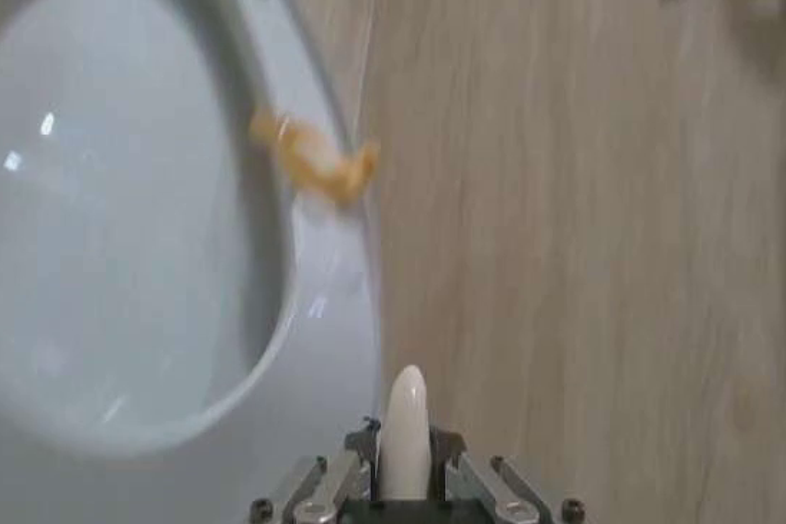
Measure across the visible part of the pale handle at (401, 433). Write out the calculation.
True span ≈ 2.0 cm
Edge pixels: (380, 433), (428, 433)
Span in the image = 428 − 380 = 48 px
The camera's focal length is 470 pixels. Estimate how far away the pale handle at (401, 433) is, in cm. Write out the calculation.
Distance from the camera = focal length × true span / span in the image = 470 × 2.0 / 48 = 19.6 cm
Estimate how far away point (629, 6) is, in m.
0.615
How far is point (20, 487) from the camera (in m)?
0.194
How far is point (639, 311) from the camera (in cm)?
52.0
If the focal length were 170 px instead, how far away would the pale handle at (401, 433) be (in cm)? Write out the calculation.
Distance from the camera = focal length × true span / span in the image = 170 × 2.0 / 48 = 7.1 cm
